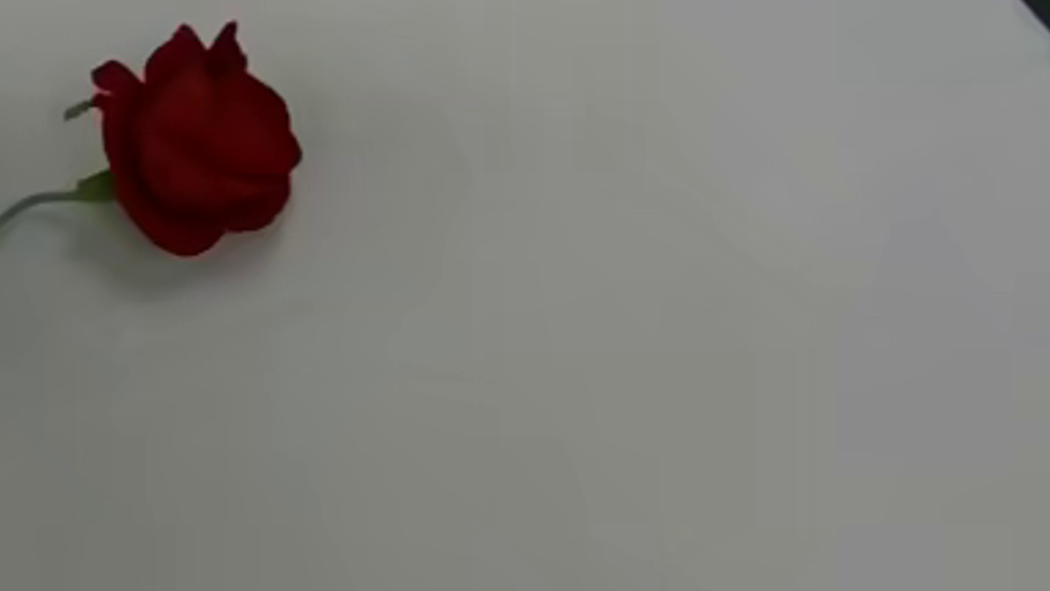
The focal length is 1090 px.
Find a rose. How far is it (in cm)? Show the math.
Location: (193, 149)
Opposite edges: (154, 56), (237, 229)
Apparent size = √((237 - 154)² + (229 - 56)²) = 192 px
Actual size ≈ 8.0 cm
Distance = focal length × actual size / apparent size = 1090 × 8.0 / 192 = 45.4 cm
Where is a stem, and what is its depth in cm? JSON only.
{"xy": [39, 199], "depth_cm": 49.7}
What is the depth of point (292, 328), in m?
0.461
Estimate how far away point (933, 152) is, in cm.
49.5
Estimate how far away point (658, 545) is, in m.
0.412
